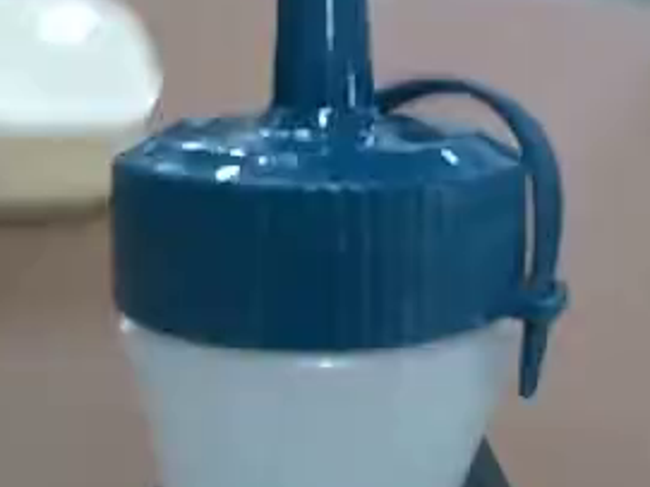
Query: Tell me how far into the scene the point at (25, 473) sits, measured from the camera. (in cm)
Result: 36.0 centimeters
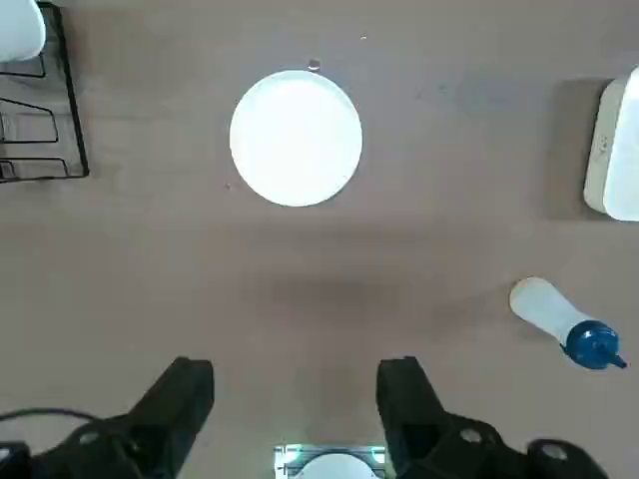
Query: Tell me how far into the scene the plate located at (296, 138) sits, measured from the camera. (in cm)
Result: 54.9 centimeters
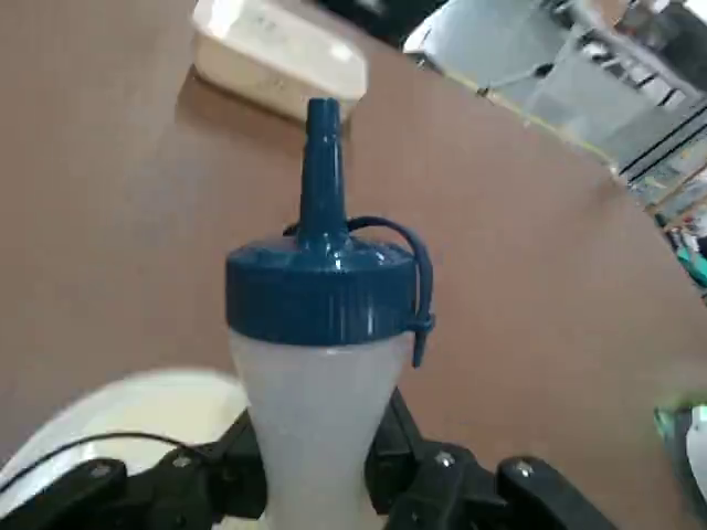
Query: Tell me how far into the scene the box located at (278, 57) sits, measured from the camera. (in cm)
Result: 45.3 centimeters
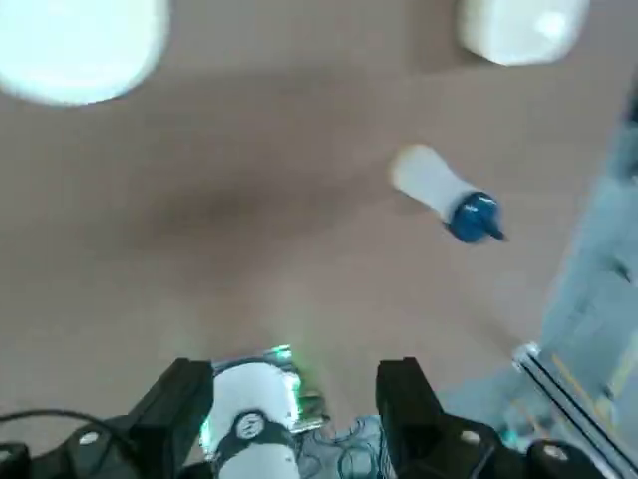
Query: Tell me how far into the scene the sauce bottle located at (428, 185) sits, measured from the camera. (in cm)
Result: 47.9 centimeters
